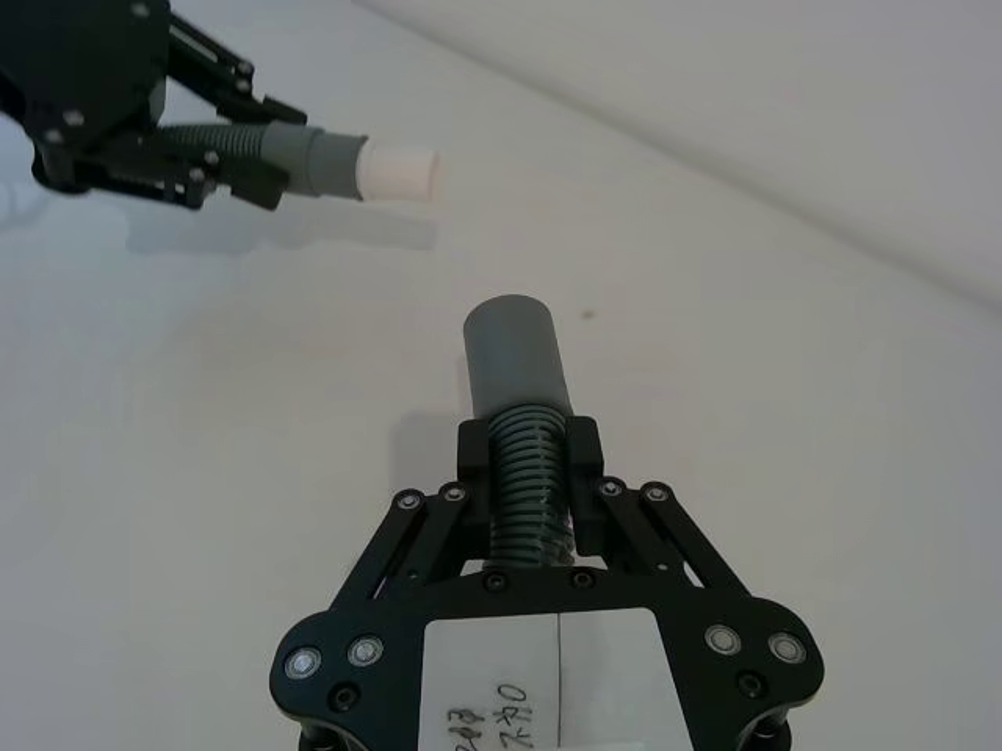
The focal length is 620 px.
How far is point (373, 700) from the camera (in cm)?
9.6
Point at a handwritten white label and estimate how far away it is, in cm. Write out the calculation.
Location: (533, 689)
Endpoints: (423, 679), (672, 679)
Span in pixels = 672 - 423 = 249 px
Physical span ~ 4.1 cm
Distance = focal length * physical span / span in pixels = 620 * 4.1 / 249 = 10.2 cm
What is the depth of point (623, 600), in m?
0.114
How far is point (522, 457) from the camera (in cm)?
16.9
